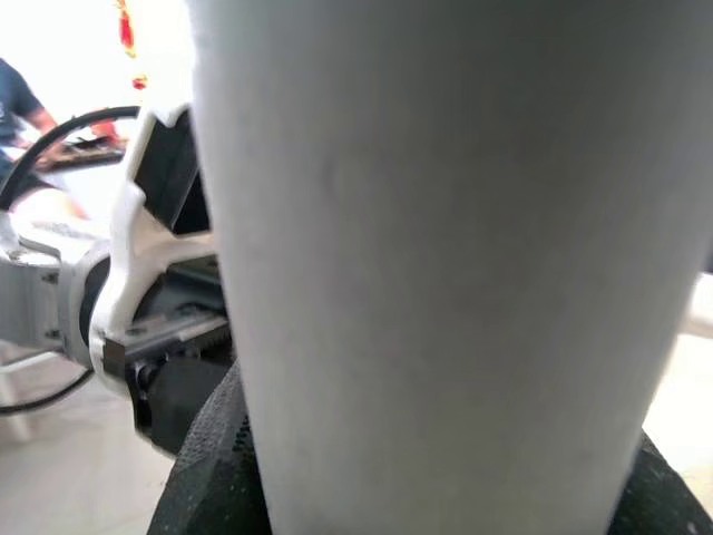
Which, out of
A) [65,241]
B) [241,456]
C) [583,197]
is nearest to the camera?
[583,197]

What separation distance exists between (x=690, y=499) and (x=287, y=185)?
67mm

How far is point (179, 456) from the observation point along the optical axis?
2.51 inches

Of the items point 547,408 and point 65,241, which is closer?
point 547,408

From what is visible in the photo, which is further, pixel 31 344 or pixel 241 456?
pixel 31 344

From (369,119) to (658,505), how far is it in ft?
0.21

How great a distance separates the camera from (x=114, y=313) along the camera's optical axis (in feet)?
0.46

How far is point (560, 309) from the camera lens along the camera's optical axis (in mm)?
46

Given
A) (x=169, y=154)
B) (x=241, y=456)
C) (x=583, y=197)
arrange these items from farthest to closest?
1. (x=169, y=154)
2. (x=241, y=456)
3. (x=583, y=197)

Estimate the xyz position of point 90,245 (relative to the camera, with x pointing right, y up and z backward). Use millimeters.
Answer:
(-103, 6, -174)

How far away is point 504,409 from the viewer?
0.05 metres

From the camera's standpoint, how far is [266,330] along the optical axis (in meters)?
0.06

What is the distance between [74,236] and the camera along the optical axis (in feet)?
0.60

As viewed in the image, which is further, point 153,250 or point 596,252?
point 153,250

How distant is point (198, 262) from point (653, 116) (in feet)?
0.44

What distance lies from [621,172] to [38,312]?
0.21 meters

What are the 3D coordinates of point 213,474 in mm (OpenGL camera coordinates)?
(-19, -28, -60)

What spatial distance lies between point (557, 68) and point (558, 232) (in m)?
0.01

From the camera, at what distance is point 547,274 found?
0.145 ft

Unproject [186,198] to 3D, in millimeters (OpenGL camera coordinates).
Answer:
(-52, 19, -138)

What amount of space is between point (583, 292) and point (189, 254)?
13.1 cm

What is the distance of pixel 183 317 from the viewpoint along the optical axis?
0.447ft

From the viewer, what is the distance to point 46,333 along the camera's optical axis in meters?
0.18
